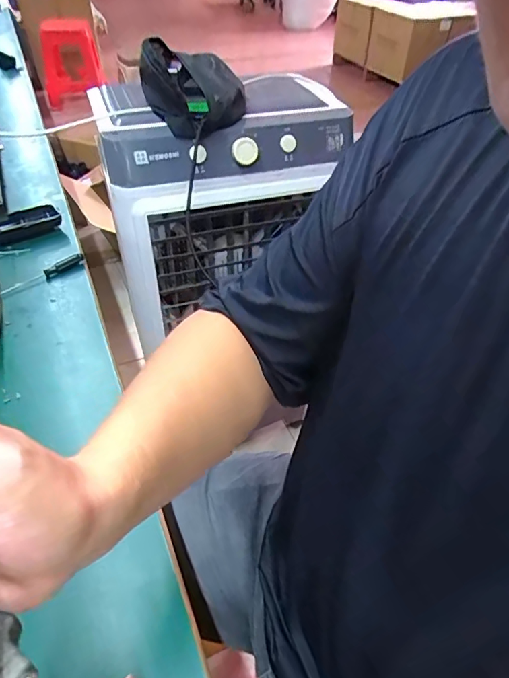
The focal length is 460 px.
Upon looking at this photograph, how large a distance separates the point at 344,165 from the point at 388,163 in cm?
5.0

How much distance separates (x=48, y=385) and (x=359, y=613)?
0.386m

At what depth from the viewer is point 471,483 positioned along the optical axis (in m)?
0.219

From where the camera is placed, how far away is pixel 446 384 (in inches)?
8.81

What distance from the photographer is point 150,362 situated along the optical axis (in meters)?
0.342

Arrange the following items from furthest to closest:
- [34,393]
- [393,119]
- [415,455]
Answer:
1. [34,393]
2. [393,119]
3. [415,455]

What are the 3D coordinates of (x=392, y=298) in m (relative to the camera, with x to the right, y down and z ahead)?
(0.076, -0.022, 0.257)

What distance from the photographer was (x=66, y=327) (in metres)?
0.583

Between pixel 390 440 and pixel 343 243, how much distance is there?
12.7 centimetres

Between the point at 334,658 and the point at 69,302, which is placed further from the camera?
the point at 69,302

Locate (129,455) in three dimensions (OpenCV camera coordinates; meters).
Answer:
(-0.064, 0.059, 0.237)

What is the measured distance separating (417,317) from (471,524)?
0.104 metres

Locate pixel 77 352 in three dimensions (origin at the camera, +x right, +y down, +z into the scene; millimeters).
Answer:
(-211, 16, 554)

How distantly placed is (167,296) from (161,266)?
71 millimetres

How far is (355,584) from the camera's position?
311 millimetres

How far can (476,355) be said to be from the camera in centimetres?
21.1

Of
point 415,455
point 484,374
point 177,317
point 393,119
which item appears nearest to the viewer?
point 484,374

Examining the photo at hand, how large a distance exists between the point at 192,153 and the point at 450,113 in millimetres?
499

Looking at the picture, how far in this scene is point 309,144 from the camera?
0.740 metres

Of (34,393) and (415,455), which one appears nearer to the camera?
(415,455)

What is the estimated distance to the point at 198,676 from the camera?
46.5cm

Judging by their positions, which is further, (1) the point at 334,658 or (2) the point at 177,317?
(2) the point at 177,317

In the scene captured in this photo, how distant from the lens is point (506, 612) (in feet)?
0.700
